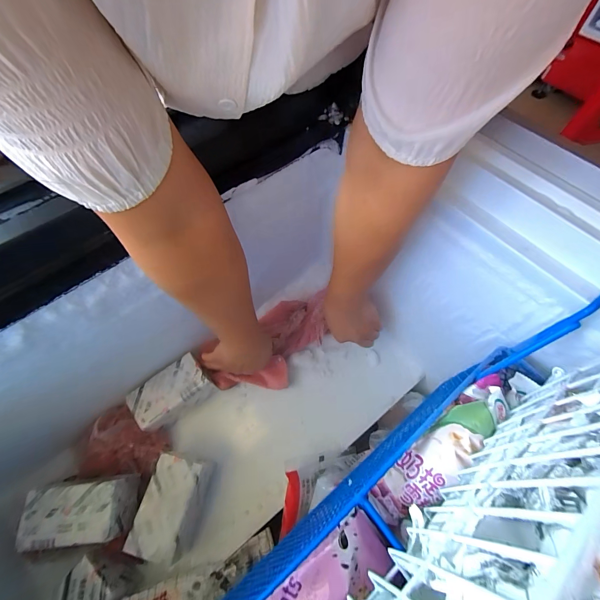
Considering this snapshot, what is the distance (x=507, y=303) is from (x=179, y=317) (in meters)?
0.399

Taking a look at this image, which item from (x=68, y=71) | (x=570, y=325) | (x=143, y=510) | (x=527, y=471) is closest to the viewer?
(x=68, y=71)

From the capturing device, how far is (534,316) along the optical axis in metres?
0.283

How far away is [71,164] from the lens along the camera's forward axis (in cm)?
15.8

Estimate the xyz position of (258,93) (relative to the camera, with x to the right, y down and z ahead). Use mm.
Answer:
(-27, -131, 194)

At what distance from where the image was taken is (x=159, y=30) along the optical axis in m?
0.151

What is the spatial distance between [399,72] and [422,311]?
310 mm

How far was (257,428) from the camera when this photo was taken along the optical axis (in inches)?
20.30

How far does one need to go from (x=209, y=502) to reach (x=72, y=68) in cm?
52.4

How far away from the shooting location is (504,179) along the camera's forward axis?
26.2 cm

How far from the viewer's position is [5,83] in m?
0.126

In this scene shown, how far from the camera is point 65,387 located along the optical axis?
1.295 feet

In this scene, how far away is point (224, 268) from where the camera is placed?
28.1 centimetres

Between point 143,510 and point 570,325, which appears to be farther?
point 143,510

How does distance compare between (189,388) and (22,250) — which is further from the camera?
(189,388)

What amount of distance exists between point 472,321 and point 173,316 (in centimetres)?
38.2

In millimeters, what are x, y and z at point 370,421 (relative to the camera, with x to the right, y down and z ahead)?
(119, 206, 515)

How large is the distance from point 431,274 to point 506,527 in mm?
256

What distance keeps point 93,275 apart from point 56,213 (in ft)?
0.203

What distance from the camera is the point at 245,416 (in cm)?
52.4

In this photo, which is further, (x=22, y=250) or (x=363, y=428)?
(x=363, y=428)

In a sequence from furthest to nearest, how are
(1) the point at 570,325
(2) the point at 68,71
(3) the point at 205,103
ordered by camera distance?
(1) the point at 570,325, (3) the point at 205,103, (2) the point at 68,71

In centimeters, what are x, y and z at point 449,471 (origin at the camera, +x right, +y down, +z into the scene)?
(12.6, 14.5, 25.7)
